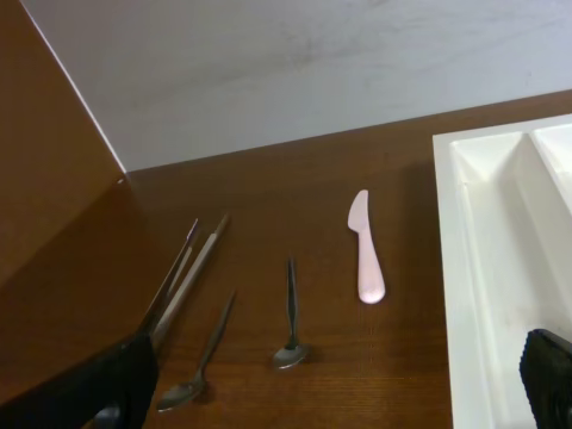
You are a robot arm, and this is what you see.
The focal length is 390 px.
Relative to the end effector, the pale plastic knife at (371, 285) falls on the right.
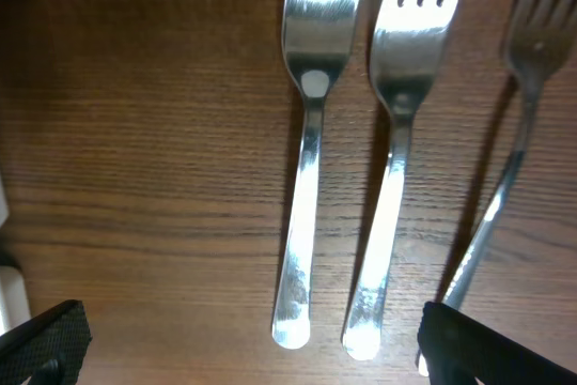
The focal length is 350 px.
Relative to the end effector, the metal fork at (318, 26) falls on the right.
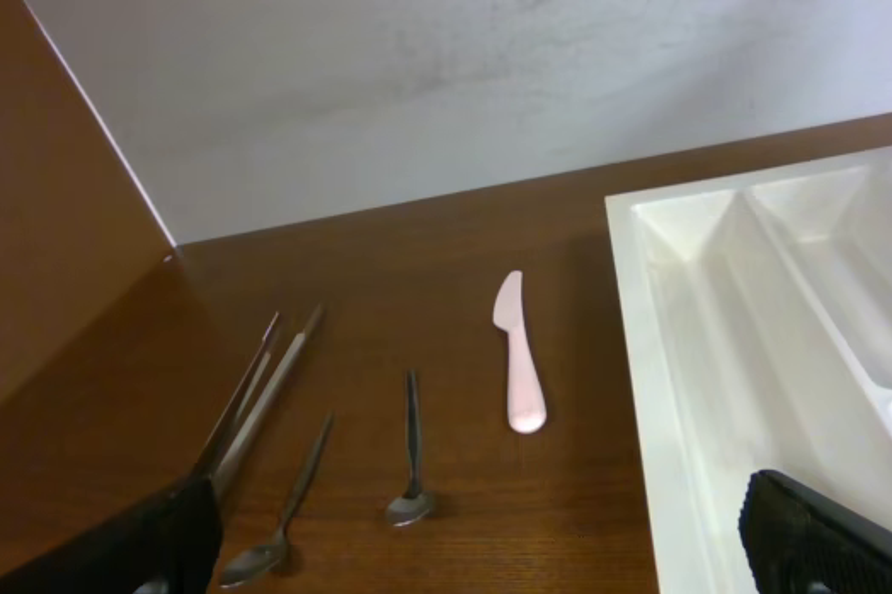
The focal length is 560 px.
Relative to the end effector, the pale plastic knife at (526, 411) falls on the right.
